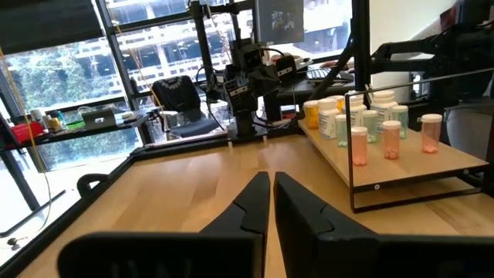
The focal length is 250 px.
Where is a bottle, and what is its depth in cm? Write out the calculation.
Pixel: (328, 110)
Opposite edges: (327, 138), (329, 99)
Size in the image = √((329 − 327)² + (138 − 99)²) = 39 px
Physical size ≈ 8.5 cm
Distance = focal length × physical size ÷ size in the image = 250 × 8.5 ÷ 39 = 54.5 cm
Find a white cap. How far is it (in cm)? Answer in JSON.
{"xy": [390, 124], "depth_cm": 39.5}
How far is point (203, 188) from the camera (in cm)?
54.0
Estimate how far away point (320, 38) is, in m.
3.160
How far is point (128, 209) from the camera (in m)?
0.506
